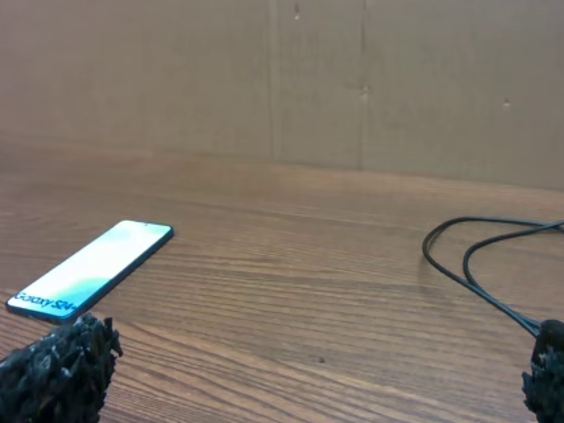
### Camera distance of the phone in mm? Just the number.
399

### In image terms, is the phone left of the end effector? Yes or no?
yes

